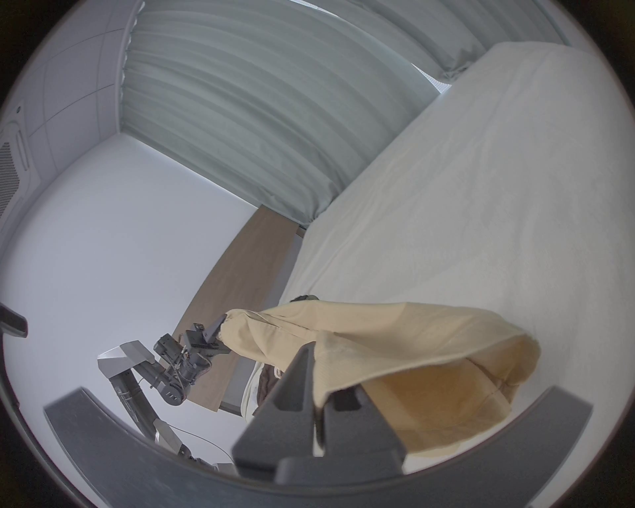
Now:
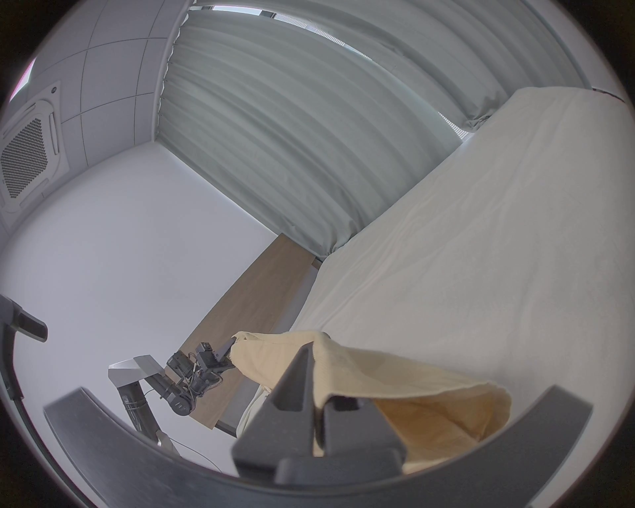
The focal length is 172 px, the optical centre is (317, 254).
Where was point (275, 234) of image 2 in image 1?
[254, 207]
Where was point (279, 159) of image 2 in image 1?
[249, 127]
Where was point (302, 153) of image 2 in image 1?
[273, 118]
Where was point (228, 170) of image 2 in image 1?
[198, 147]
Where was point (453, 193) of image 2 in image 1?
[432, 139]
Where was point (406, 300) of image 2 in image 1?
[392, 245]
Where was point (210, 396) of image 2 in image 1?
[207, 379]
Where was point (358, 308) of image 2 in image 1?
[343, 264]
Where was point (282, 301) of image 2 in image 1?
[270, 273]
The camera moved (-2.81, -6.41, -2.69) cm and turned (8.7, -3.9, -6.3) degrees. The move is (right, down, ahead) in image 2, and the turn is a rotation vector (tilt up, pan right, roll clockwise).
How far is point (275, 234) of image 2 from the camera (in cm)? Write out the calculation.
Match in image 1: (254, 207)
Lens distortion: small
Without the rotation = (254, 207) rotated by (-8.7, 3.9, 6.3) degrees = (273, 229)
Disparity in y = 229 - 234 = -5 px, too small to triangulate
Estimated depth ≈ 159.5 cm
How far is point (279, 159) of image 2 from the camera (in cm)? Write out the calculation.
Match in image 1: (249, 127)
Lens distortion: too large to triangulate
Estimated depth ≈ 116.8 cm
